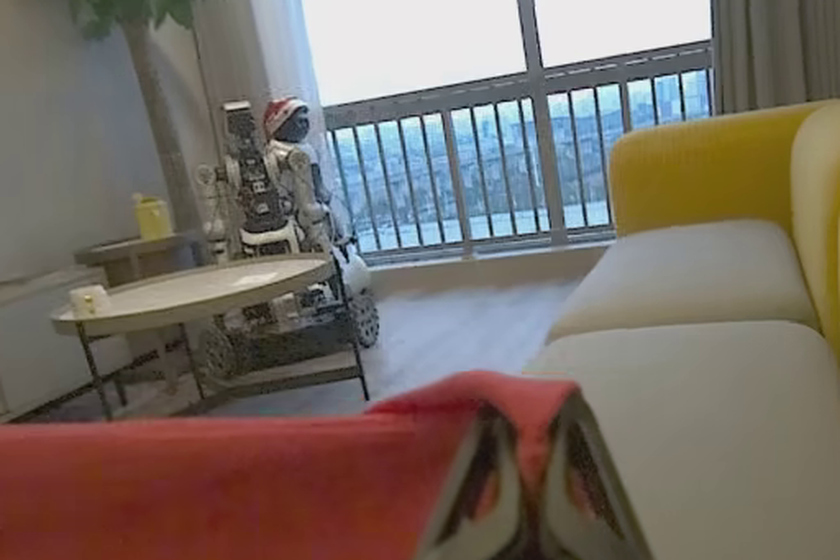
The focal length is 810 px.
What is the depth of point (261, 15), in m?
3.953
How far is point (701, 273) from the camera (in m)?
1.908
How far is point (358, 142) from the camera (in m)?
4.207
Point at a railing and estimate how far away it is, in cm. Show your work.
Pixel: (474, 161)
Edge pixels: (514, 76), (542, 241)
Size in pixels = √((542 − 514)² + (241 − 76)²) = 167 px
Real size ≈ 81.4 cm
Distance = focal length × real size ÷ size in pixels = 810 × 81.4 ÷ 167 = 394.8 cm
